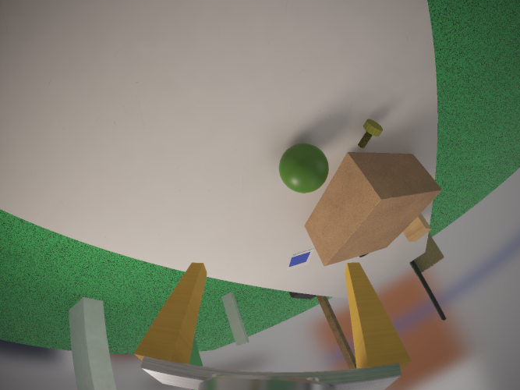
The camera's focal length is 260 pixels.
The TCP must translate sideways to align with the ball, by 0.9 inches right.
The Euclidean distance from the gripper fingertips to the bolt is 9.1 inches.
The left-right offset of the box @ <369, 204> with respect to the end effector is 4.4 inches right.
The estimated depth of the box @ <369, 204> from the camera is 12.7 inches.
The along-axis distance from the fingertips to the ball works out to 5.7 inches.
The distance between the lens and pixel <370, 129> is 11.9 inches.
Pixel <370, 129> is positioned to the gripper's right.
